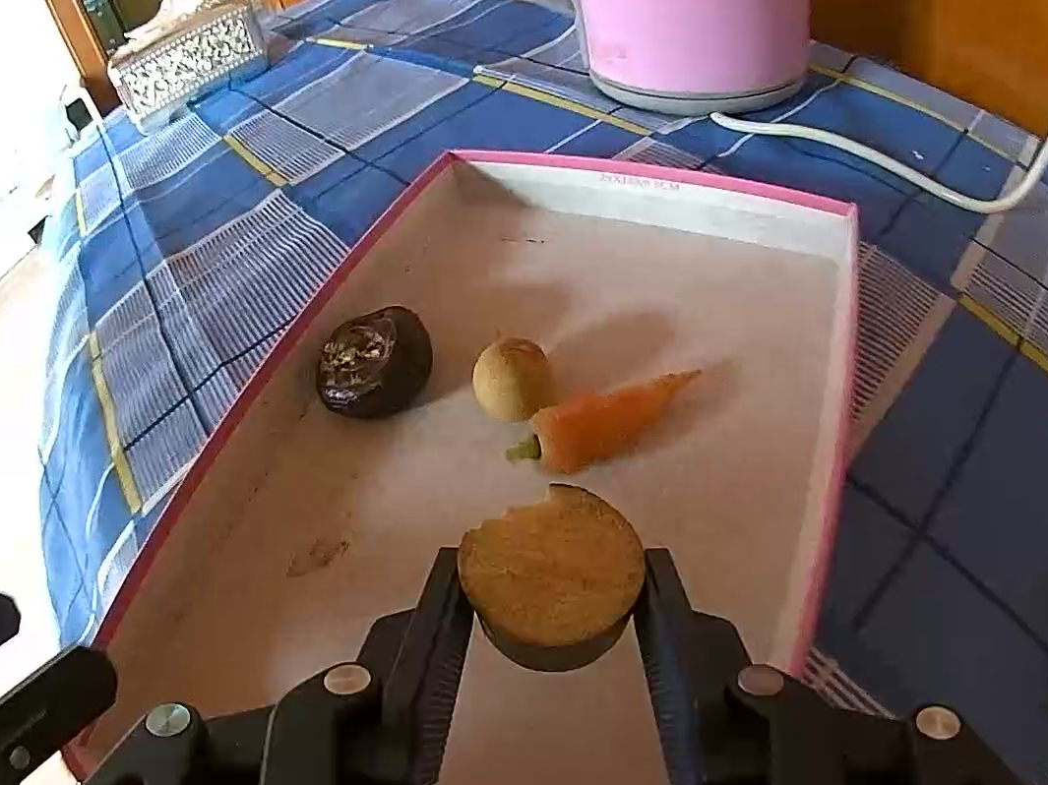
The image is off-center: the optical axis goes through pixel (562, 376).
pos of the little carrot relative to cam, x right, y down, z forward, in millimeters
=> [19, 4, 181]
